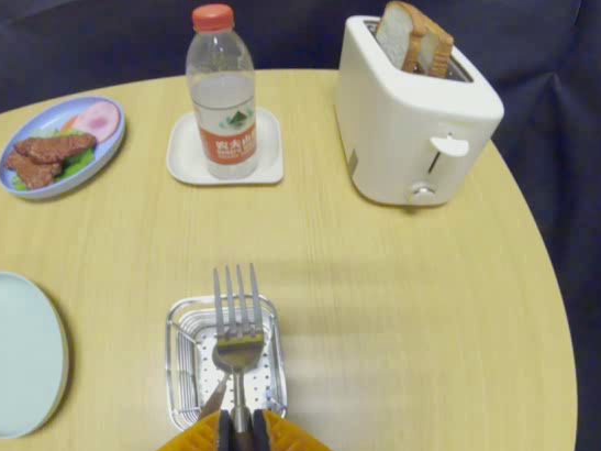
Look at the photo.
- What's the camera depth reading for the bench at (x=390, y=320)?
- 32.2 cm
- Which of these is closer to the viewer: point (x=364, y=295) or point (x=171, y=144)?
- point (x=364, y=295)
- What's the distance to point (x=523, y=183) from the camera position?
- 72.2 cm
